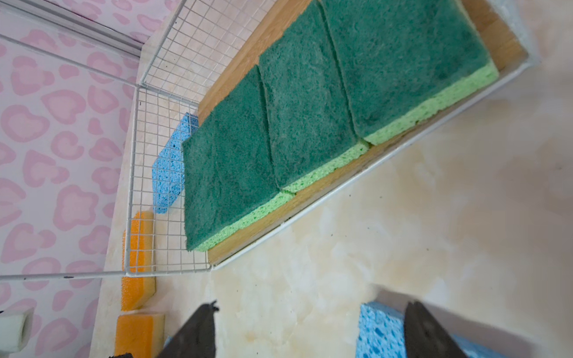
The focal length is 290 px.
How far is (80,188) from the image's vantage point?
2.257 ft

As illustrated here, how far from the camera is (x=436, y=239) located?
0.505ft

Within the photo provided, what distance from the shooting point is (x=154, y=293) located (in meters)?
0.423

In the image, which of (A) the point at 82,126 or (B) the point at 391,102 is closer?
(B) the point at 391,102

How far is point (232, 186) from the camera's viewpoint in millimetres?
248

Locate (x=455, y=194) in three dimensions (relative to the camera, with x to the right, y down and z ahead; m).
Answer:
(0.088, 0.008, 0.149)

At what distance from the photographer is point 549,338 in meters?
0.116

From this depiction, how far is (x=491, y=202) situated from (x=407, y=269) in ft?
0.182

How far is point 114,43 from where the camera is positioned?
2.363 feet

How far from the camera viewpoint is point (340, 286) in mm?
197

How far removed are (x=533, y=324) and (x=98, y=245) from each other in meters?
0.787

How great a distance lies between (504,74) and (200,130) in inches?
10.52

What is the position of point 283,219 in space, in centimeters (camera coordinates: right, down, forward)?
(-0.1, 2.9, 23.4)

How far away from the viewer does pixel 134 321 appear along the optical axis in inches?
16.08

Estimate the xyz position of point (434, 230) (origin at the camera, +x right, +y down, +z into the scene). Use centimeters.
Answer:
(8.0, 2.6, 15.5)

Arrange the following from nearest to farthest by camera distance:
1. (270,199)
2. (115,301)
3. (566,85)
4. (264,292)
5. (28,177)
1. (566,85)
2. (270,199)
3. (264,292)
4. (115,301)
5. (28,177)

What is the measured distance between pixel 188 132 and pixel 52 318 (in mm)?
534

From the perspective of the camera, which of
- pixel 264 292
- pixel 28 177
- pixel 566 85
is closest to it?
pixel 566 85

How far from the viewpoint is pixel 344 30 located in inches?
6.86

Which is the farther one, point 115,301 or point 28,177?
point 28,177

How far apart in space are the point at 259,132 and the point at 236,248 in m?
0.107

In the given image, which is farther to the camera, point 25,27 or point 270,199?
point 25,27

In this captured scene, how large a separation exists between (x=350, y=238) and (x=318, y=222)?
0.030m
